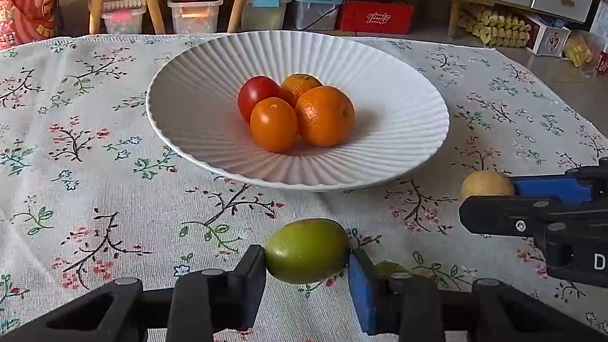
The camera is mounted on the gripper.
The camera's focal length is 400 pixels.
<question>To pick up the orange tomato at (272, 119), how wide is it across in inches? Just the number.</question>
<answer>1.2</answer>
<question>Please compare the floral cloth at (39, 186) and the red tomato at (257, 88) and say which is nearer to the camera.</question>
<answer>floral cloth</answer>
<question>Compare the depth of the white ribbed plate at (402, 115) and the orange tomato at (272, 119). Which is farther?</question>
<answer>white ribbed plate</answer>
